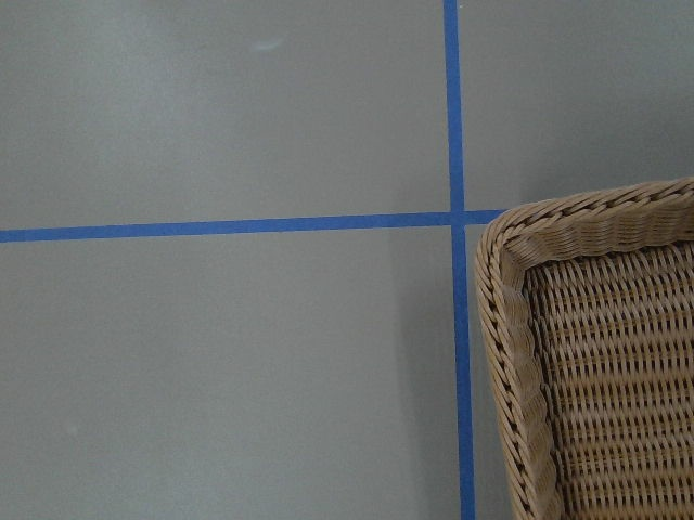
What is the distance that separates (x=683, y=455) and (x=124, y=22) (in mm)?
528

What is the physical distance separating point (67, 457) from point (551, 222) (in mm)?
403

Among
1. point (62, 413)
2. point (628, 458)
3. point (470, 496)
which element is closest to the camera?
point (628, 458)

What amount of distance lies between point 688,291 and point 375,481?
0.249 meters

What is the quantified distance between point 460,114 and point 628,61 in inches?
4.84

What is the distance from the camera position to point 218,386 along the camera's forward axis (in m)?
0.388

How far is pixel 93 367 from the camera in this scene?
40.4cm

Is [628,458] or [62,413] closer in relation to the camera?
[628,458]

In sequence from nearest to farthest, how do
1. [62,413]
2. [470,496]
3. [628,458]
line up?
[628,458]
[470,496]
[62,413]

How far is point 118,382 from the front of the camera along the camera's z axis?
0.400 m

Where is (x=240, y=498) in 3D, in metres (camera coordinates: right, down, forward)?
(-0.081, 0.179, 0.380)

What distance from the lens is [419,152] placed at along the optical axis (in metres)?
0.377

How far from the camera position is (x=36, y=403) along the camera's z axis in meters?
0.410

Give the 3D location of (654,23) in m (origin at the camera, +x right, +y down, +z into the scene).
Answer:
(0.220, -0.171, 0.358)

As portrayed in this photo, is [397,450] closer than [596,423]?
No

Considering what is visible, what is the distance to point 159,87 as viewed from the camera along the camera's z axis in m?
0.412

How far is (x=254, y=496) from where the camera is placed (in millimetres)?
378

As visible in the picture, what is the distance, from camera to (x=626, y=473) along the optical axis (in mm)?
327

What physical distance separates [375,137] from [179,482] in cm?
30.5

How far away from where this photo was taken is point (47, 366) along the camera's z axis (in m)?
0.410

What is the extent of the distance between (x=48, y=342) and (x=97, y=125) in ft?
0.604

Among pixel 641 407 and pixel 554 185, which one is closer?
pixel 641 407

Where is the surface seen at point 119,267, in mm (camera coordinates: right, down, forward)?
(-183, 4, 406)
